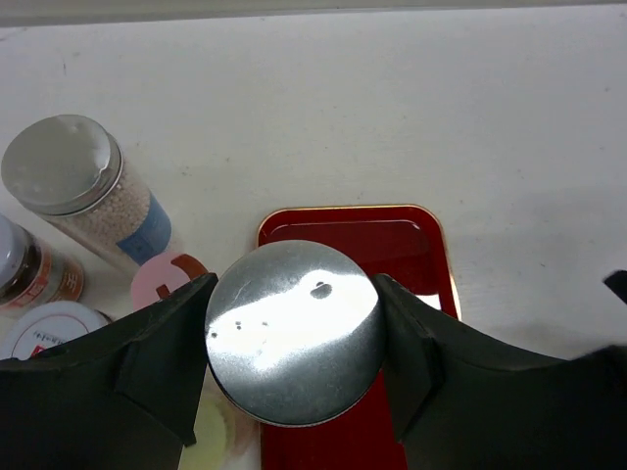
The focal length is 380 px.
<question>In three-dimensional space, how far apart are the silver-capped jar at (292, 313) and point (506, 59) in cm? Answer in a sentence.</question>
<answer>The distance separating the silver-capped jar at (292, 313) and point (506, 59) is roughly 47.6 cm.</answer>
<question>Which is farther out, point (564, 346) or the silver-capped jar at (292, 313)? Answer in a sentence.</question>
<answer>Measured from the camera, the farther of point (564, 346) and the silver-capped jar at (292, 313) is point (564, 346).</answer>
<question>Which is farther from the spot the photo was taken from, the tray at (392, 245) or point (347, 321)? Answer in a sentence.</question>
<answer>Comparing how far the tray at (392, 245) and point (347, 321) are from the camera, the farther is the tray at (392, 245).</answer>
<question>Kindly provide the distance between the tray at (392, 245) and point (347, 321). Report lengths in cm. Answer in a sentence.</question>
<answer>The distance from the tray at (392, 245) to point (347, 321) is 24.1 cm.</answer>
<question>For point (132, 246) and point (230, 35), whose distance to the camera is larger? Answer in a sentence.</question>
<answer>Of point (132, 246) and point (230, 35), the one with the larger depth is point (230, 35).</answer>
